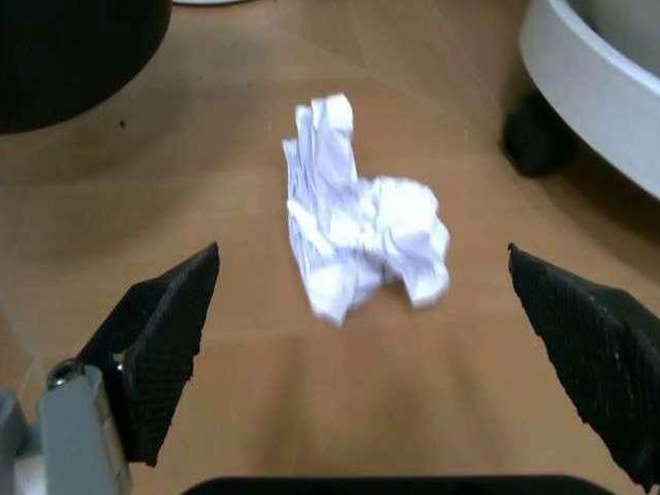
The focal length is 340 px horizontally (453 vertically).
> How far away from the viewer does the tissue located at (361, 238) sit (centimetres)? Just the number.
24.2
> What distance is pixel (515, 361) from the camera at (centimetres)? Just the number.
23.0
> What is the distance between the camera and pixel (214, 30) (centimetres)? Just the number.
50.8
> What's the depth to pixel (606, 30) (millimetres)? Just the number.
258
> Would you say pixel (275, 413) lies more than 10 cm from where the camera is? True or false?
True.
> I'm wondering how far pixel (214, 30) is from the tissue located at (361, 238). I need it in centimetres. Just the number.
41.0
